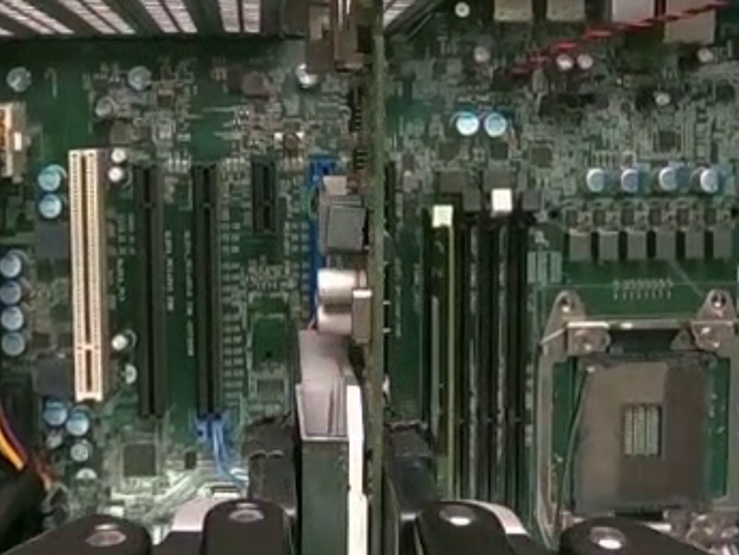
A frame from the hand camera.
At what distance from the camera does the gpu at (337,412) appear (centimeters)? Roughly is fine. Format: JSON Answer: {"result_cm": 14}
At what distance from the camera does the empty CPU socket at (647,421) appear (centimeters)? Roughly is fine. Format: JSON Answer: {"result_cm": 32}
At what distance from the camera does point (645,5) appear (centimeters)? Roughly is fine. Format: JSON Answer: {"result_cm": 27}
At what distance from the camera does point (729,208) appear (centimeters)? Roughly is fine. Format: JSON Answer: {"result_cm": 32}
